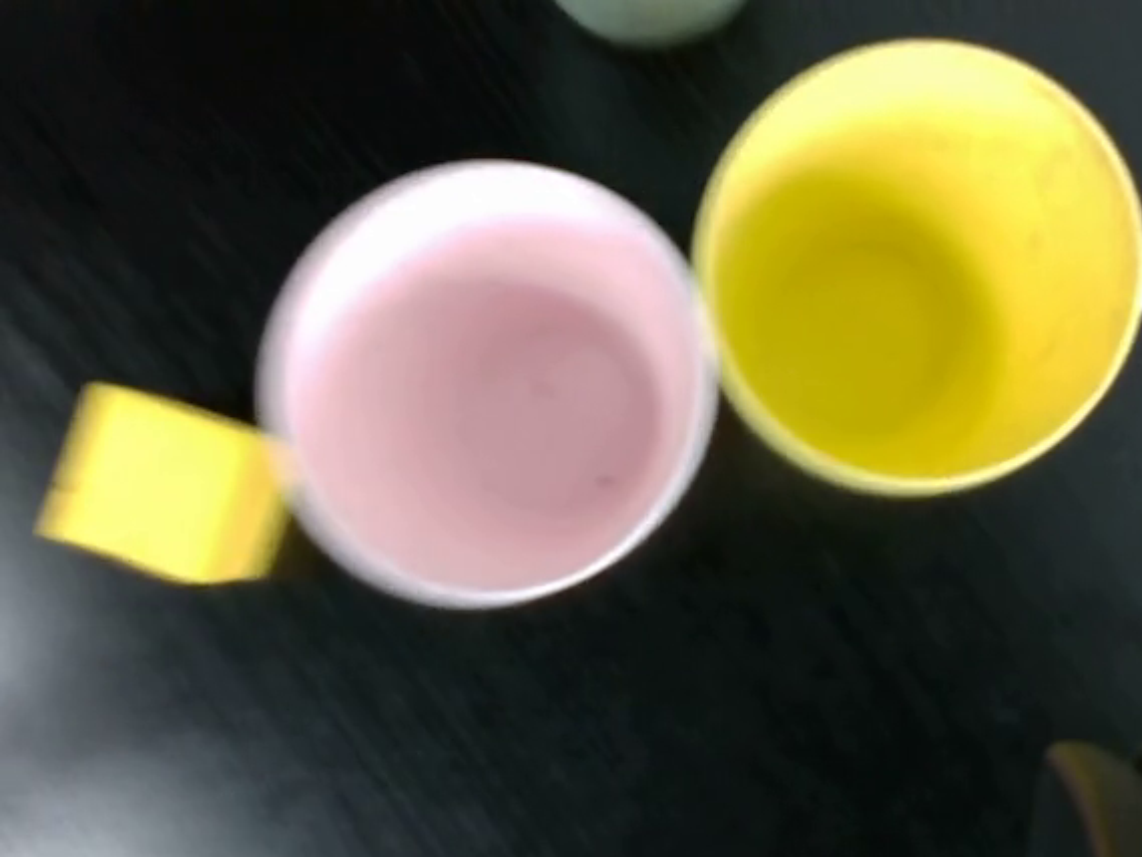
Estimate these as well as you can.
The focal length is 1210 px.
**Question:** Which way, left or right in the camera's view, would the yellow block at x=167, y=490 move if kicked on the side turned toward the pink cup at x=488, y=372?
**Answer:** Left.

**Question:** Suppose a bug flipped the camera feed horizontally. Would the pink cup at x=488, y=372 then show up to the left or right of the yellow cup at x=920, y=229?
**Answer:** Right.

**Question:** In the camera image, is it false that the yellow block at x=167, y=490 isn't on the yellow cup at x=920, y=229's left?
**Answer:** Yes.

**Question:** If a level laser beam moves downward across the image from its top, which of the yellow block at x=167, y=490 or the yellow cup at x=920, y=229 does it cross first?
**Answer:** The yellow cup.

